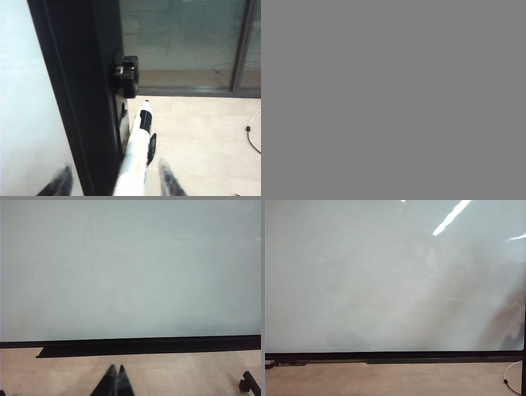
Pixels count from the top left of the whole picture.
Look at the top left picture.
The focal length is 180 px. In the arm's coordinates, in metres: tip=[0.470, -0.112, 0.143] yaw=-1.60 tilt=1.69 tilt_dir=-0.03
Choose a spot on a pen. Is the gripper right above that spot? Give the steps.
Pen: pixel (136, 152)
Where the gripper would land: (115, 169)
Offset right in the picture ~ 0.011 m
Offset up in the picture ~ 0.010 m
Picture right, in the arm's axes = (cos(yaw), sin(yaw)) = (cos(-1.60), sin(-1.60)) = (-0.029, -1.000)
Picture up, in the arm's axes = (-sin(yaw), cos(yaw)) = (1.000, -0.029)
Move = offset right * picture right + offset up * picture up = 0.011 * (-0.029, -1.000) + 0.010 * (1.000, -0.029) = (0.010, -0.011) m
New position = tip + move = (0.470, -0.112) + (0.010, -0.011) = (0.480, -0.123) m
Length of the move = sqrt(0.010**2 + (-0.011)**2) = 0.015 m
Lined up (within 0.02 m)? 0.015 < 0.02, so yes
